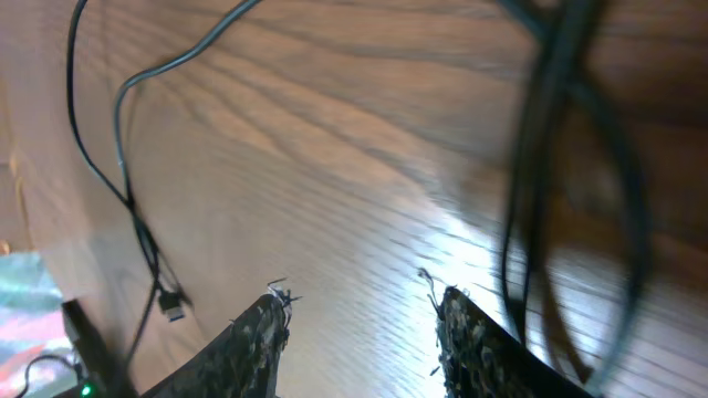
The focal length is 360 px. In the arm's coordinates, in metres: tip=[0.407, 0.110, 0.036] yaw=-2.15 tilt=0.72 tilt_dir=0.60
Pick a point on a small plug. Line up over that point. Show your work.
Small plug: at (170, 299)
Going straight down, the gripper lands at: (434, 275)
Gap right in the image ~ -0.228 m
Gap up in the image ~ -0.082 m
Image right, in the arm's axes = (cos(yaw), sin(yaw)) = (cos(-2.15), sin(-2.15)) = (-0.547, -0.837)
Image up, in the arm's axes = (-sin(yaw), cos(yaw)) = (0.837, -0.547)
Move = gap right * image right + gap up * image up = -0.228 * (-0.547, -0.837) + (-0.082) * (0.837, -0.547) = (0.056, 0.236) m
Target = tip + move = (0.407, 0.110) + (0.056, 0.236) = (0.463, 0.346) m
Length of the move = sqrt(0.056**2 + 0.236**2) = 0.243 m
Lined up before the move (within 0.02 m)? 0.243 >= 0.02, so no
